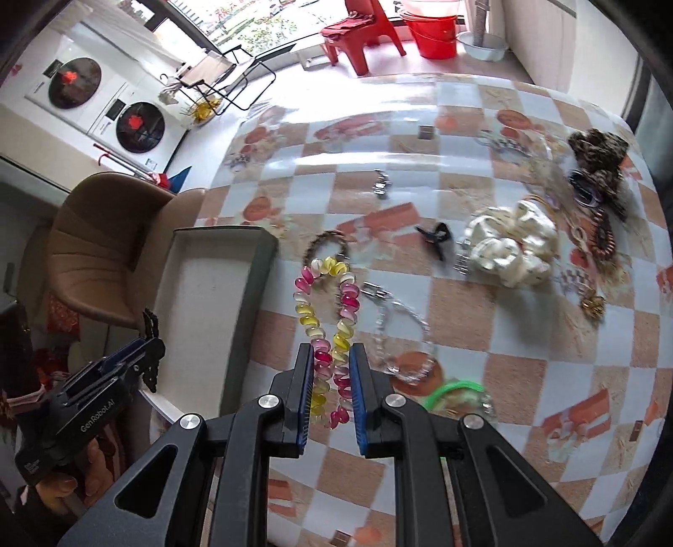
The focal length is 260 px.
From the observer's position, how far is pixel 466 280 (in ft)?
0.735

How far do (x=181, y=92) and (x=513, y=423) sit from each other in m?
2.697

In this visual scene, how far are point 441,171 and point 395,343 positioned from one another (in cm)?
20.1

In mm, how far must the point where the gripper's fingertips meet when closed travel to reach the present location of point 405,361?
126

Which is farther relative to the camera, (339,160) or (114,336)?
(114,336)

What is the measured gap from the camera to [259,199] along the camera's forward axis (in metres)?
0.360

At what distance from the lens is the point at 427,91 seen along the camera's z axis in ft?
0.932

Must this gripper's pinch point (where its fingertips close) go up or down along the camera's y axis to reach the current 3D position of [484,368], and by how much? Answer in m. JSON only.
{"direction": "down", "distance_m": 0.038}

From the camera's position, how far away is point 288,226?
0.324 meters

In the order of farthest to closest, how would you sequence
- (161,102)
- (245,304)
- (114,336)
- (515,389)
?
(161,102) → (114,336) → (245,304) → (515,389)

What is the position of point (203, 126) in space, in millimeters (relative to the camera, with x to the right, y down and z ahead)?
(-1127, -1439, 1779)

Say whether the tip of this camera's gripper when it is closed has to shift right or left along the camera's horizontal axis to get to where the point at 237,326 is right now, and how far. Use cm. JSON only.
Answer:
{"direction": "left", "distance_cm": 10.3}

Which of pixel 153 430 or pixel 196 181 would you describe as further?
pixel 196 181

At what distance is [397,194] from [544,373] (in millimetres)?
247

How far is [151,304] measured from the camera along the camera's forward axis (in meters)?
0.625

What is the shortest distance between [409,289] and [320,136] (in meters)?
0.265

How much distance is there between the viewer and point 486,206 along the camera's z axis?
0.754 feet

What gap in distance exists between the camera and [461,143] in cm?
25.3

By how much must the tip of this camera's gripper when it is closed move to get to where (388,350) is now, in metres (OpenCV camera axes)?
(0.055, 0.023, 0.109)

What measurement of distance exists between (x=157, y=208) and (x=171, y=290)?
58.2 cm

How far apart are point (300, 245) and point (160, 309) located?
27.3 cm

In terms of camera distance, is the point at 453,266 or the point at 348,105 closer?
the point at 453,266

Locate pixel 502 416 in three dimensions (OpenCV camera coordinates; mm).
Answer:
(159, 119, 178)

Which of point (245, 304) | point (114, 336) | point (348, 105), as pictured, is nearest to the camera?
point (245, 304)

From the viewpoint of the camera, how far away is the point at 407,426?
61mm

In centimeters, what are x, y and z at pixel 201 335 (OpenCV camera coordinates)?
(-18.4, 7.0, 33.5)

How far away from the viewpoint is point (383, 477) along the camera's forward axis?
0.204m
